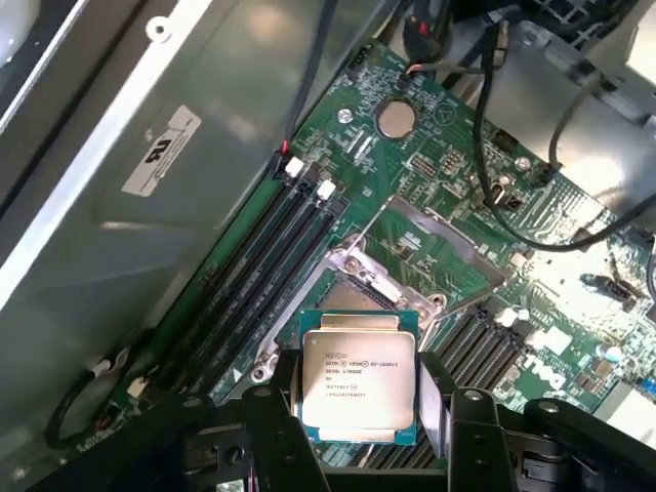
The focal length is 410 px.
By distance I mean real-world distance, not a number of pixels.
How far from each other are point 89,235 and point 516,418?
0.414 feet

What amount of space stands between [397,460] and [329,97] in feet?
0.683

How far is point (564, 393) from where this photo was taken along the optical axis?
0.224 metres

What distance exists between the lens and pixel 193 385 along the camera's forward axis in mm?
232

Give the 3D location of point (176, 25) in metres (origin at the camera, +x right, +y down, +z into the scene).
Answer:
(-0.029, -0.043, 0.077)

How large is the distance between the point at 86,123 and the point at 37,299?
6.4cm

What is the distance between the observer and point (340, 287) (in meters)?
0.223

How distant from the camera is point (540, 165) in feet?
0.721

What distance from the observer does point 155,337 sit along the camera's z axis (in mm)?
235

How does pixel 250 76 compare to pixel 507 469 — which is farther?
pixel 250 76

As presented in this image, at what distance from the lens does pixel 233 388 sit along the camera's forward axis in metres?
0.232

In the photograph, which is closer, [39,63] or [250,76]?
[39,63]

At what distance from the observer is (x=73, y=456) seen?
0.240 meters

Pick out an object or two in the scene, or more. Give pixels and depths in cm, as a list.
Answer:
- metal-framed socket (354, 295): 22.2 cm
- cpu (358, 378): 13.9 cm

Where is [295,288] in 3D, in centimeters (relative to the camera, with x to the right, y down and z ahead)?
(-1.8, 2.1, 22.8)

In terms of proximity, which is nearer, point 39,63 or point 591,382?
point 39,63

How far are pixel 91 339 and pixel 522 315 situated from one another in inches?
8.48

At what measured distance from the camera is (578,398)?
0.735 feet
